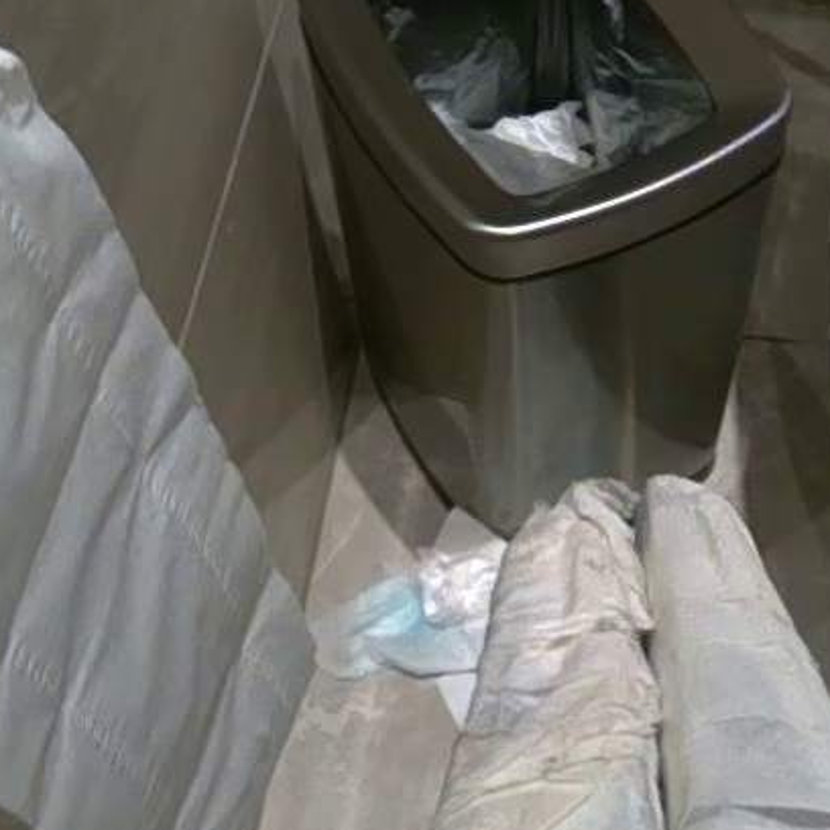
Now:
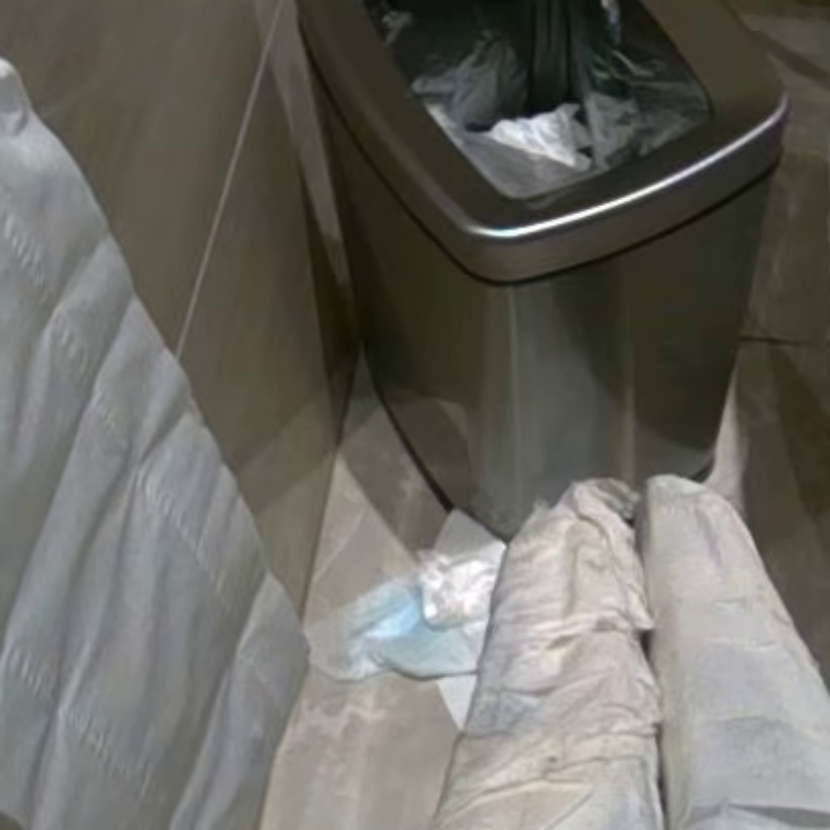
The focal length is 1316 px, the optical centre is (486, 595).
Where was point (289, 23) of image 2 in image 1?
[291, 19]
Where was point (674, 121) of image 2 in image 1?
[676, 118]
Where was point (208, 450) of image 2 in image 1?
[214, 446]
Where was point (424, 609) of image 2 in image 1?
[424, 607]
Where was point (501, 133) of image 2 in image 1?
[503, 130]
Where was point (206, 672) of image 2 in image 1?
[209, 669]
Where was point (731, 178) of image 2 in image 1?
[733, 175]
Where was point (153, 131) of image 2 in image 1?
[155, 126]
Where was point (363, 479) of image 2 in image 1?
[363, 476]
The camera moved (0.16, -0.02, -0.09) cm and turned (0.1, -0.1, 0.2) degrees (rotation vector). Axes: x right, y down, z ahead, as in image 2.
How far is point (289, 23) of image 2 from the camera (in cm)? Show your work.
Match in image 1: (291, 19)
Lens distortion: small
Without the rotation = (291, 19) rotated by (-0.1, 0.1, -0.2) degrees = (291, 23)
Shift in x = 291 − 289 = 2 px, too small to triangulate
Estimated depth ≈ 66.4 cm
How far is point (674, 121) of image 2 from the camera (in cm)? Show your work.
Match in image 1: (676, 118)
Lens distortion: small
Without the rotation = (676, 118) rotated by (-0.1, 0.1, -0.2) degrees = (677, 120)
Shift in x = 677 − 674 = 3 px, too small to triangulate
Estimated depth ≈ 66.2 cm
